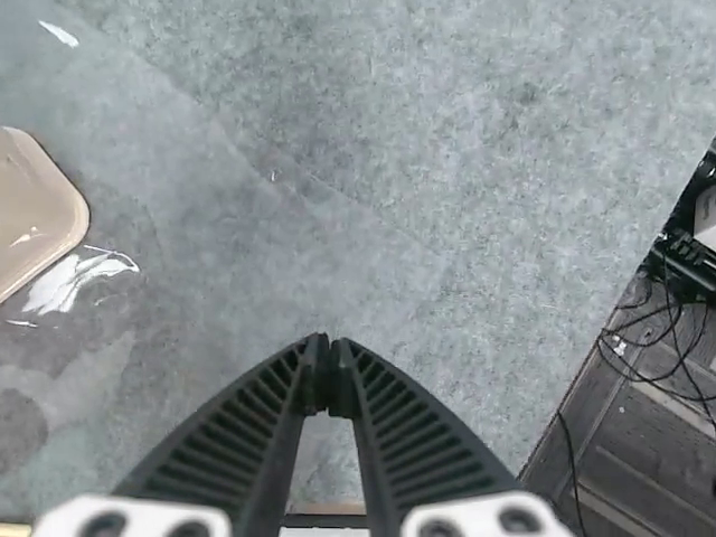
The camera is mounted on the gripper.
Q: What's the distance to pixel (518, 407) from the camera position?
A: 26.2 cm
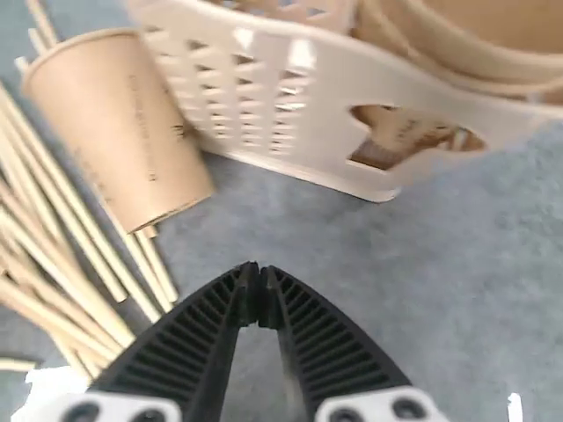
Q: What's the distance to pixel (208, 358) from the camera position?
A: 9.0 cm
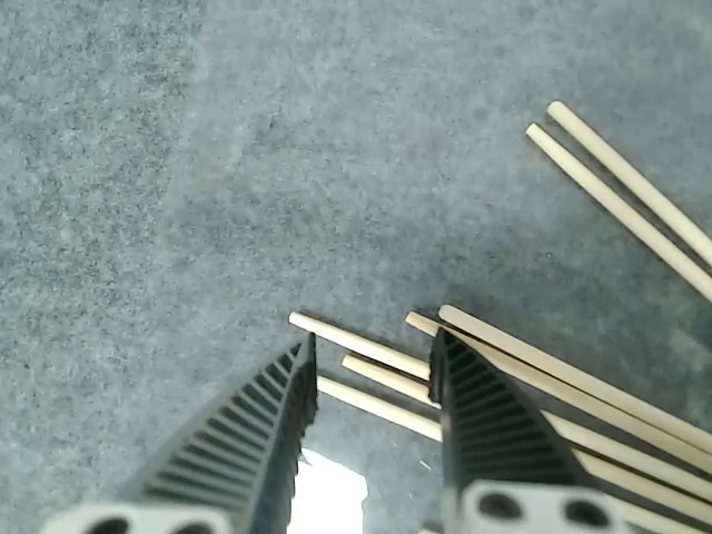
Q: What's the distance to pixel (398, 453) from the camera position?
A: 17.8 cm
